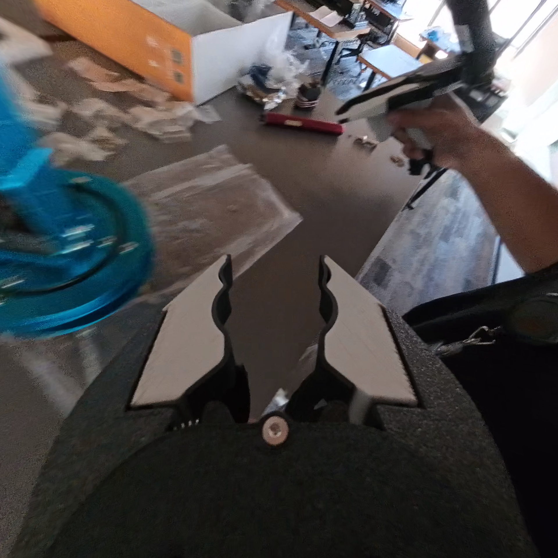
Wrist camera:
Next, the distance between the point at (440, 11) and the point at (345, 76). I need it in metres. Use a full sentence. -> The distance from the point at (440, 11) to the point at (345, 76) is 2.609 m.
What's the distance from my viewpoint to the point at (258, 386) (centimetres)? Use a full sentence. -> From the lens, the point at (258, 386) is about 21.9 cm away.
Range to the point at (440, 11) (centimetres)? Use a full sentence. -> In camera coordinates, the point at (440, 11) has a depth of 399.2 cm.
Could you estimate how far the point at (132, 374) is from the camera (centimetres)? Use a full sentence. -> Seen from the camera, the point at (132, 374) lies at a depth of 6.7 cm.
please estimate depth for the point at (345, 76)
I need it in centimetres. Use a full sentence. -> The z-distance from the camera to the point at (345, 76) is 327.6 cm.
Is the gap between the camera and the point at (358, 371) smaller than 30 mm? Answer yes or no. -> No
